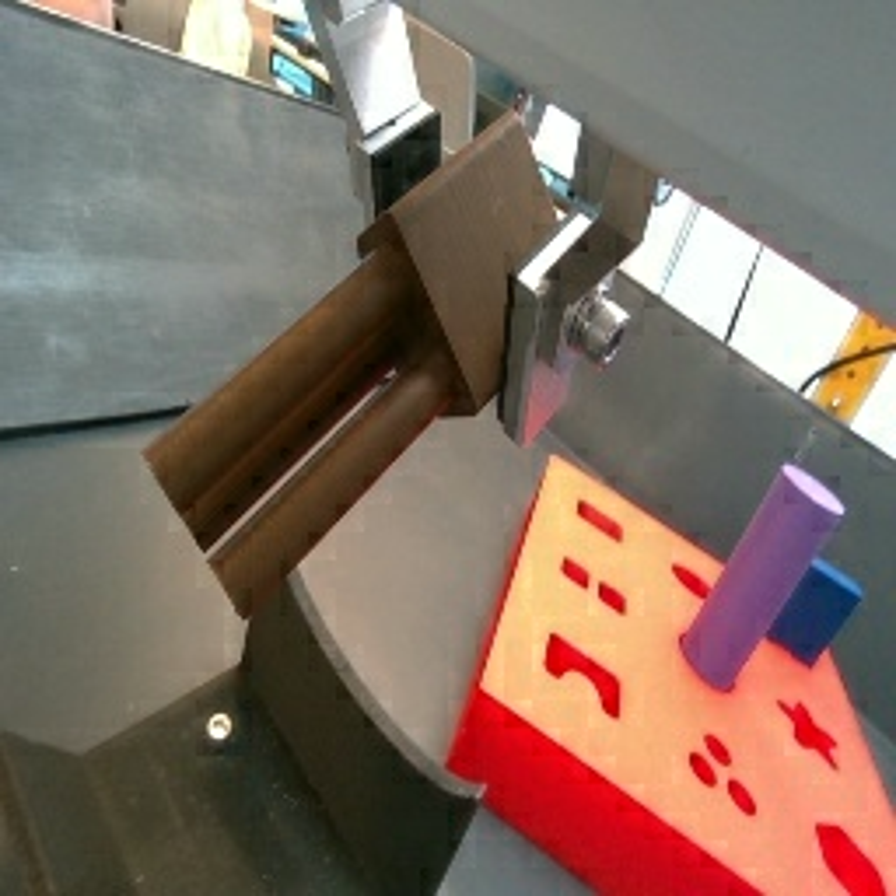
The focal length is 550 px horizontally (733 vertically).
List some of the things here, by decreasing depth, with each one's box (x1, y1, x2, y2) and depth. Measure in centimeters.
1. blue block: [770, 560, 861, 665]; 35.9 cm
2. purple cylinder: [682, 466, 844, 690]; 27.9 cm
3. red shape sorting board: [448, 458, 896, 896]; 25.6 cm

